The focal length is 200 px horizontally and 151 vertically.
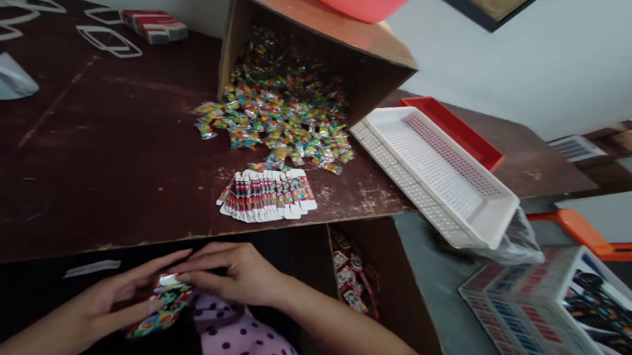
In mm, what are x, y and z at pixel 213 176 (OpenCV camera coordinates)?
(-217, -4, 406)

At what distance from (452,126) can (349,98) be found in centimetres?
80.4

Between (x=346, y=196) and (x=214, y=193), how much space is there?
1.048ft

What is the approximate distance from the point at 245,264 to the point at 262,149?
331mm

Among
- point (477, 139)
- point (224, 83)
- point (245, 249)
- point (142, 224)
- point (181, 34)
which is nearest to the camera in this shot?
point (245, 249)

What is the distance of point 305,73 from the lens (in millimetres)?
631

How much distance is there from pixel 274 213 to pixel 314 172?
18.3cm

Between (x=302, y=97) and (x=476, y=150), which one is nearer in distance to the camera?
(x=302, y=97)

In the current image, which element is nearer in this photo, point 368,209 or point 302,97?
point 368,209

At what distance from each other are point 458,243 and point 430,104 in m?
0.95

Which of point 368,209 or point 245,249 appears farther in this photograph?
point 368,209

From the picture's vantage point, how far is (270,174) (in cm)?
45.0

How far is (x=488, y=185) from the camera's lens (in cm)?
81.6

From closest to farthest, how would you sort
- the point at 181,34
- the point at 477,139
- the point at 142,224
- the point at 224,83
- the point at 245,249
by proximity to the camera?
the point at 245,249 → the point at 142,224 → the point at 224,83 → the point at 181,34 → the point at 477,139

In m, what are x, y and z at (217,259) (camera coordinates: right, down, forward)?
(-0.122, 0.133, 0.255)

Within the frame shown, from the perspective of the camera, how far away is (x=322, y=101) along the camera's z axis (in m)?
0.61

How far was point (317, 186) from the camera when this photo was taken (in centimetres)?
51.0

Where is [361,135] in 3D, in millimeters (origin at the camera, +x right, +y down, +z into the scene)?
(153, -194, 656)

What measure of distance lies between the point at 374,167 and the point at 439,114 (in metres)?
0.81

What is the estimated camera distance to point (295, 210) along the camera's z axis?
44.2cm

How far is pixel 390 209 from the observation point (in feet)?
1.92

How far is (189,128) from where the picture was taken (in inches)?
16.83

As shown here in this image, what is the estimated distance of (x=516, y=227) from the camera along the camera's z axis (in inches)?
56.58
